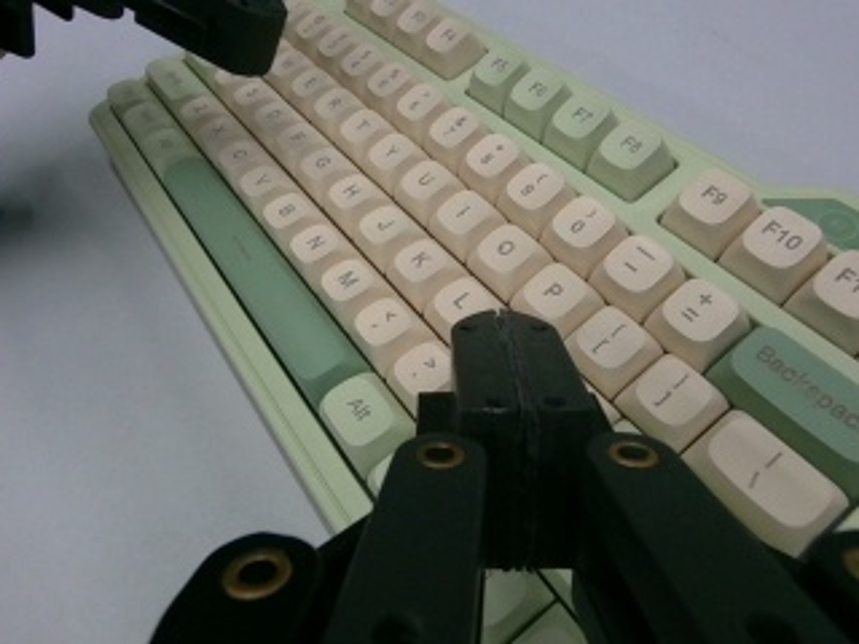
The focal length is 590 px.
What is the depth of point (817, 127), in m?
0.204
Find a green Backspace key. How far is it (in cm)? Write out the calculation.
Location: (812, 390)
Edge pixels: (784, 439), (839, 373)
Span in pixels = √((839 − 784)² + (439 − 373)²) = 86 px
Actual span ≈ 1.8 cm
Depth = focal length × actual span / span in pixels = 590 × 1.8 / 86 = 12.3 cm
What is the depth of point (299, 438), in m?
0.145
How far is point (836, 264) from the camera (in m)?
0.129
